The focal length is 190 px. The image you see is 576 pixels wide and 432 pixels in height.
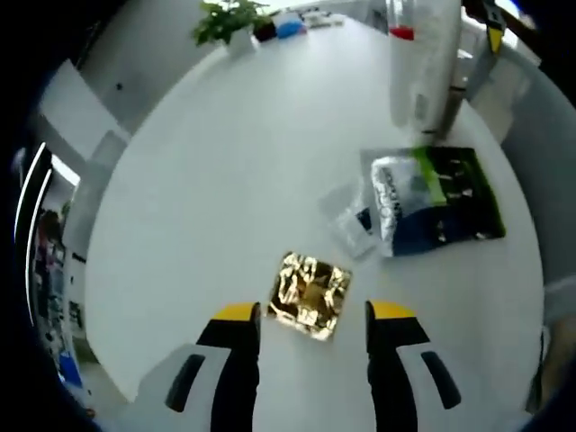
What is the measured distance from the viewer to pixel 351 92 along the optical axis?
0.246 metres

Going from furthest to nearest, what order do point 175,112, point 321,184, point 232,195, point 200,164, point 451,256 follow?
point 175,112 > point 200,164 > point 232,195 > point 321,184 > point 451,256

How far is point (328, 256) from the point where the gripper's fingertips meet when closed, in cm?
4.9

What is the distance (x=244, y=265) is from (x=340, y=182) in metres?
0.126

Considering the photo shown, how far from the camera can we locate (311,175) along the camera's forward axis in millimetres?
199

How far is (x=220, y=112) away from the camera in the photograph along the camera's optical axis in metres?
0.318

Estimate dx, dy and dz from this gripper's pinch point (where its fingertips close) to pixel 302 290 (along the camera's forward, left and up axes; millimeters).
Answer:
(32, 0, -8)

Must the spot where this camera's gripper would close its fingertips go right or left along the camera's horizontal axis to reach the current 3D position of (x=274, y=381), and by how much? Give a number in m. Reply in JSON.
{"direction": "left", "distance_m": 0.025}

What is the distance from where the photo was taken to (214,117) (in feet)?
1.038

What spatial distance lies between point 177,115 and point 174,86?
717mm

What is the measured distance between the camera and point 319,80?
0.924 ft

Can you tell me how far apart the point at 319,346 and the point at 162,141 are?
21.55 inches

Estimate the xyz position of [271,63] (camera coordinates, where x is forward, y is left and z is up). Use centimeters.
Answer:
(38.7, 9.5, 43.6)

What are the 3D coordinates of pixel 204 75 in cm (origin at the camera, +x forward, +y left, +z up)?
(56.4, 44.3, 64.2)

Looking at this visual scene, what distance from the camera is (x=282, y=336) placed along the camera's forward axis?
0.471ft

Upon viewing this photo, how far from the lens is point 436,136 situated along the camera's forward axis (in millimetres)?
168

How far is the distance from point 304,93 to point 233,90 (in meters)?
0.215

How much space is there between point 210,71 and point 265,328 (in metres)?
0.947

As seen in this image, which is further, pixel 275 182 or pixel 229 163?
pixel 229 163

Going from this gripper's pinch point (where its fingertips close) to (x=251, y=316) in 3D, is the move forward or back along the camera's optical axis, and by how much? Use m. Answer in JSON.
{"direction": "back", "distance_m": 0.040}

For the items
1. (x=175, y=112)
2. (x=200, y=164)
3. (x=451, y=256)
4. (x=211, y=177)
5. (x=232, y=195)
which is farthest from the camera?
(x=175, y=112)

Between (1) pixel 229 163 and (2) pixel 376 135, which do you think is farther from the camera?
(1) pixel 229 163

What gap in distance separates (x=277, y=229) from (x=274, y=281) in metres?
0.049

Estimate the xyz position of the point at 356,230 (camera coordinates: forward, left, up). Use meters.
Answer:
(0.164, -0.045, -0.008)

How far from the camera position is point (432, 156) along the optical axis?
0.170 m

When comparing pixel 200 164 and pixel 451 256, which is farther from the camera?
pixel 200 164

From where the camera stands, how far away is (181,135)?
0.334 meters
